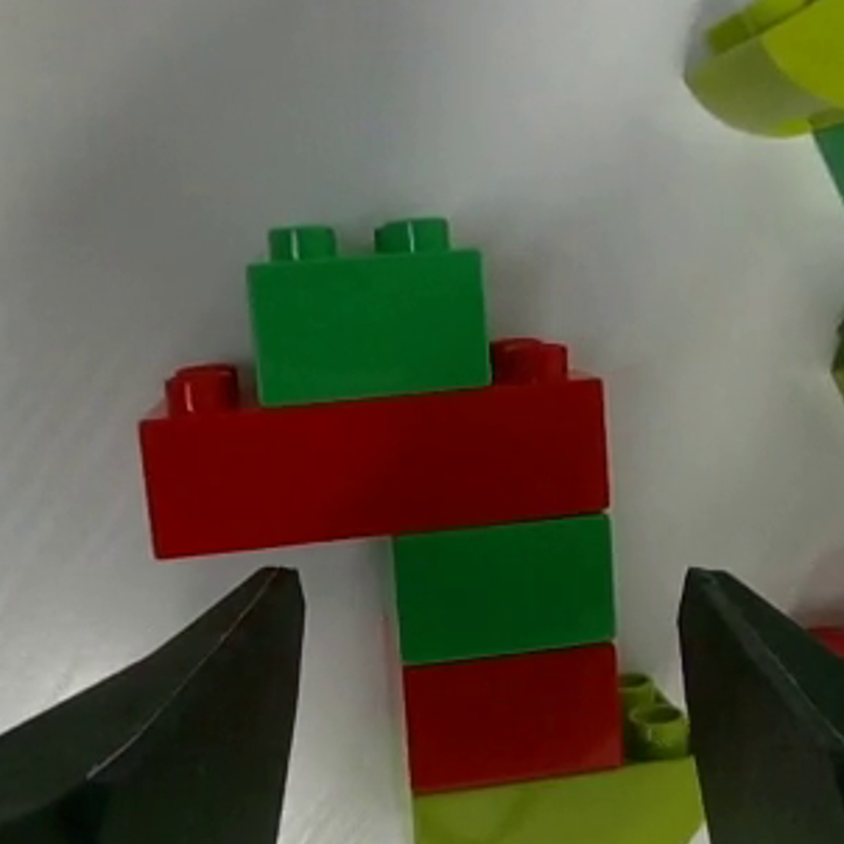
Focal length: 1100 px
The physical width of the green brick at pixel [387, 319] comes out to 2 cm.
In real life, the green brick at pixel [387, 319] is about 3 cm long.
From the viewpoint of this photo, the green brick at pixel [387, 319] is 15 cm away.
